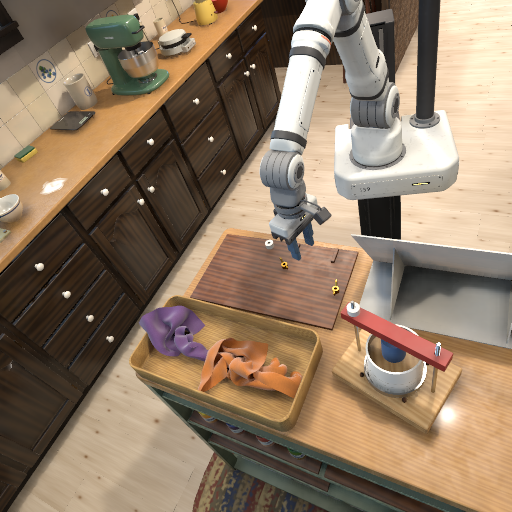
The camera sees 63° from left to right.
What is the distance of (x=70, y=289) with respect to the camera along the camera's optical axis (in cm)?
189.5

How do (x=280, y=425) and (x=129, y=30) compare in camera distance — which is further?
(x=129, y=30)

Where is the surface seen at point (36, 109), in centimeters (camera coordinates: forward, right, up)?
(221.9, -116.3, 77.6)

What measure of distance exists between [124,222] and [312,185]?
1307 mm

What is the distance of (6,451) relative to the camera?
174.5 centimetres

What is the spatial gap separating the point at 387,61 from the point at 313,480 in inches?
50.86

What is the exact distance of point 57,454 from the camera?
2.005 meters

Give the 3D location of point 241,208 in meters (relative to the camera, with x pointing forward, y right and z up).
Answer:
(2.866, -0.099, 0.325)

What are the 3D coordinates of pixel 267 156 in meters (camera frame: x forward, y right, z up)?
(0.781, 0.021, 0.186)

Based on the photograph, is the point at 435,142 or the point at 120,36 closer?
the point at 435,142

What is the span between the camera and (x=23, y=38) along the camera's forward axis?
6.853 ft

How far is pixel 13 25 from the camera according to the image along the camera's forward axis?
2.010 meters

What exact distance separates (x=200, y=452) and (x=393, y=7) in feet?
10.674

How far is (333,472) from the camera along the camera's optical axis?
44.78 inches

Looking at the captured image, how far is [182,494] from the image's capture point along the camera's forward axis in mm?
1741

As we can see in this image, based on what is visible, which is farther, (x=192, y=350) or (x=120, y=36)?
(x=120, y=36)

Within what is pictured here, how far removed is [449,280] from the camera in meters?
1.071

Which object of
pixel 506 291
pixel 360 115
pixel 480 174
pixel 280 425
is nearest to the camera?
pixel 280 425

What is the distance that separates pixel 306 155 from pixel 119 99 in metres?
1.368

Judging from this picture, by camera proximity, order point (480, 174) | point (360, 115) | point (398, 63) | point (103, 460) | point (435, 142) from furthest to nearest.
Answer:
point (398, 63) → point (480, 174) → point (103, 460) → point (435, 142) → point (360, 115)

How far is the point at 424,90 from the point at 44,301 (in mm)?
1650

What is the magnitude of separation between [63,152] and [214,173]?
3.163 ft

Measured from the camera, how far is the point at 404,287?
109.2 centimetres
